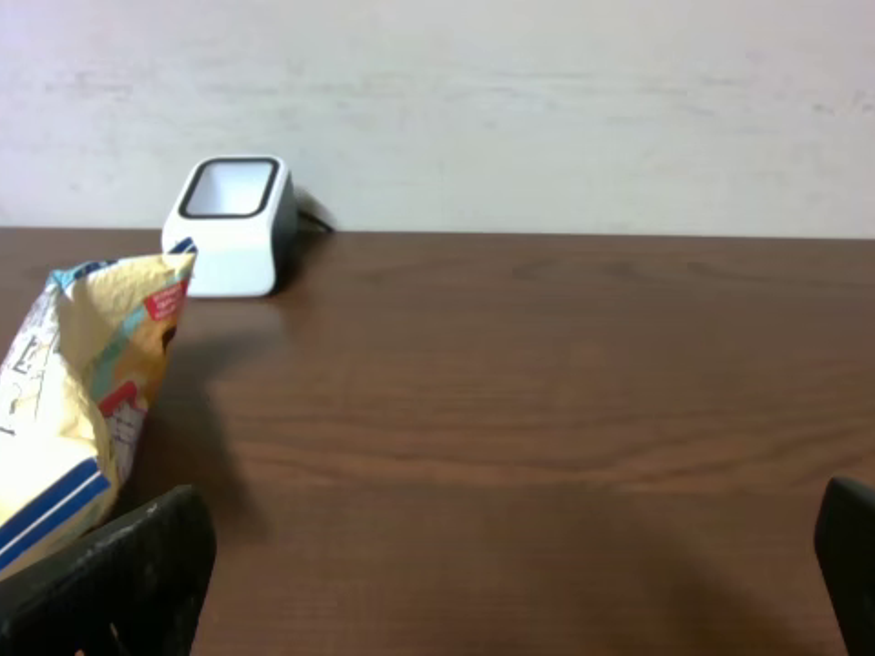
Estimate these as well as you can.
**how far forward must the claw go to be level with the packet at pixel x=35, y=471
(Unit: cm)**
10.3 cm

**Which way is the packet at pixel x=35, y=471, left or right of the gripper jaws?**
Left

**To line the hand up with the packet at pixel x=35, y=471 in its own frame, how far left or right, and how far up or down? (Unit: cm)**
17.6 cm to the left / 6.9 cm down

